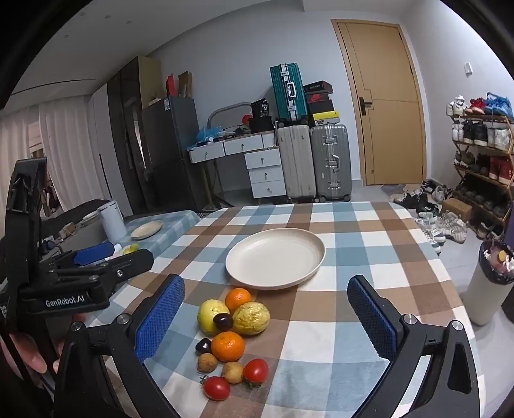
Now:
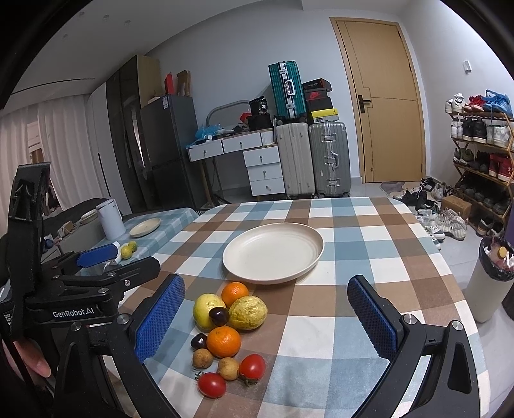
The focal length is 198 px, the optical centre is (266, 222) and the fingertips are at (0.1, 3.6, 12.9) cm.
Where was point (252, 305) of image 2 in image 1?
[255, 311]
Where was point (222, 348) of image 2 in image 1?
[226, 353]
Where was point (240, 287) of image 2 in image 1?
[243, 293]
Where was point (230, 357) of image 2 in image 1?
[234, 361]
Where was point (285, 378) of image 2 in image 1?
[286, 381]
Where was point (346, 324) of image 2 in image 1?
[346, 329]
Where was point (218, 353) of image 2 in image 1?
[222, 358]
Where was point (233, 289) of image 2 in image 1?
[236, 295]
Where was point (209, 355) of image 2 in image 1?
[214, 359]
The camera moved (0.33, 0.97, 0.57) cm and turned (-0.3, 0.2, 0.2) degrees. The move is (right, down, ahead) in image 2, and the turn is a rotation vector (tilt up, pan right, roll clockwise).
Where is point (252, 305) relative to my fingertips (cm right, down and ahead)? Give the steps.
Same point in image 1: (255, 311)
Lens distortion: small
Corrected for the turn = (255, 311) rotated by (0.3, -0.2, -0.2) degrees = (255, 310)
Shift in y = 310 - 305 = 5 px, too small to triangulate
Estimated depth ≈ 23.1 cm
Right of the camera ≈ -1.7 cm
Down from the camera ≈ 10.3 cm
From the fingertips = (right, down, depth) - fingertips = (-1.7, 10.3, 23.1) - (0.1, 3.6, 12.9) = (-1.8, 6.7, 10.2) cm
Between the fingers? no
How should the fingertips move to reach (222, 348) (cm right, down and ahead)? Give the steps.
Same point in image 1: (226, 353)
Lens distortion: too large to triangulate
Estimated depth ≈ 19.1 cm
Right of the camera ≈ -5.1 cm
Down from the camera ≈ 14.6 cm
From the fingertips = (right, down, depth) - fingertips = (-5.1, 14.6, 19.1) - (0.1, 3.6, 12.9) = (-5.2, 11.0, 6.2) cm
Between the fingers? no
